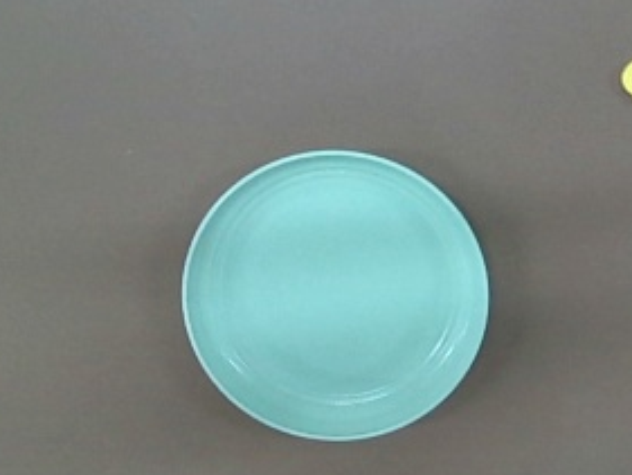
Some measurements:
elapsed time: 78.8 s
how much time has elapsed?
78.8 s
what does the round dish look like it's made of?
It looks like glazed ceramic or smooth plastic.
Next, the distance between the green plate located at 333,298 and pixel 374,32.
Approximately 17.6 cm.
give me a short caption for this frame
Turquoise plate on a grey-brown surface
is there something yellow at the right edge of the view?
Yes, a bit of a yellow object is showing at the right edge.
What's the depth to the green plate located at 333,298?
It's roughly 58.6 cm from the lens.
